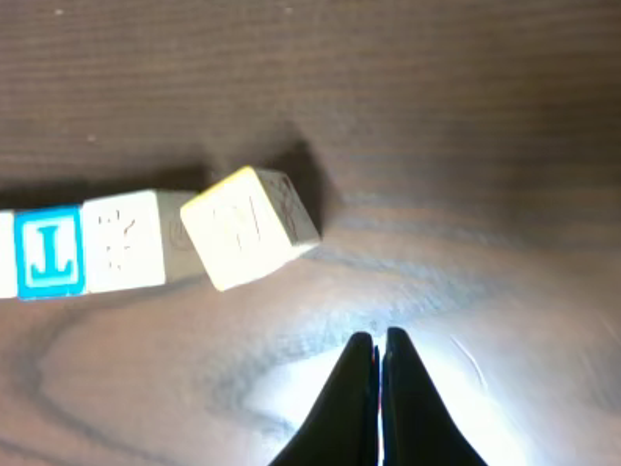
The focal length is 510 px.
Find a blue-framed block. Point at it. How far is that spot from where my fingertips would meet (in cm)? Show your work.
Where the fingertips would meet: pixel (368, 374), depth ≈ 9.5 cm
Blue-framed block: pixel (49, 228), depth ≈ 17.7 cm
Forward = object depth − fingertip depth = 17.7 − 9.5 = 8.2 cm
Right of the fingertips ≈ -11.2 cm
Down from the fingertips ≈ -2.1 cm
Straight-line distance = √(forward² + right² + down²) = √(8.2² + (-11.2)² + (-2.1)²) = 14.0 cm
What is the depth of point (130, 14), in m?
0.21
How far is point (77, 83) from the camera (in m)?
0.21
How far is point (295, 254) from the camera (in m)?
0.17
